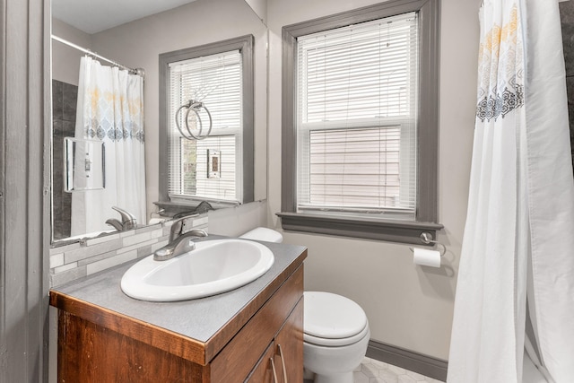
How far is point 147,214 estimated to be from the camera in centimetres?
101

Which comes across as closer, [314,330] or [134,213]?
[134,213]

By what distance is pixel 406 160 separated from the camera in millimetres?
1518

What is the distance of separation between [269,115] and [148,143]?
38.3 inches

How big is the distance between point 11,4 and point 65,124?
285 millimetres

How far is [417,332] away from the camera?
1494mm

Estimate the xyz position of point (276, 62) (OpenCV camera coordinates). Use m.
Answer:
(-0.07, -0.91, 1.79)

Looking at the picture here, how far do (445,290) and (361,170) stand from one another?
0.82m

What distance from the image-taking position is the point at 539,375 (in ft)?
3.43

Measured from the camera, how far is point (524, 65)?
1.05m

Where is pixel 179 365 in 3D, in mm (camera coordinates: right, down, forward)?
(-218, 353, 516)

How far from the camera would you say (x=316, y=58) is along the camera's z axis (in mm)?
1704

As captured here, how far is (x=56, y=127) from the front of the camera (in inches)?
28.5

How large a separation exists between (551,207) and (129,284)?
1.51 metres

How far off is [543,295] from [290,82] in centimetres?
169

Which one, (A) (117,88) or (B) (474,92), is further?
(B) (474,92)

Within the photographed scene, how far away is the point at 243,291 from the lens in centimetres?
69

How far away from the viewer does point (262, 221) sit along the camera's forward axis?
185 cm

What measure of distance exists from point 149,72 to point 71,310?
2.82 feet

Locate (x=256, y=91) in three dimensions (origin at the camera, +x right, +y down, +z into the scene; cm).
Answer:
(-21, -67, 169)

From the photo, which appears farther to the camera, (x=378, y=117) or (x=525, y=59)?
(x=378, y=117)

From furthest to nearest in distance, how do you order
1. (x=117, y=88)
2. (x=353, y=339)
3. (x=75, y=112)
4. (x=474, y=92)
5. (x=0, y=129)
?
(x=474, y=92) > (x=353, y=339) > (x=117, y=88) > (x=75, y=112) > (x=0, y=129)

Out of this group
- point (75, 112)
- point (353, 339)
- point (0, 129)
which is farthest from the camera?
point (353, 339)
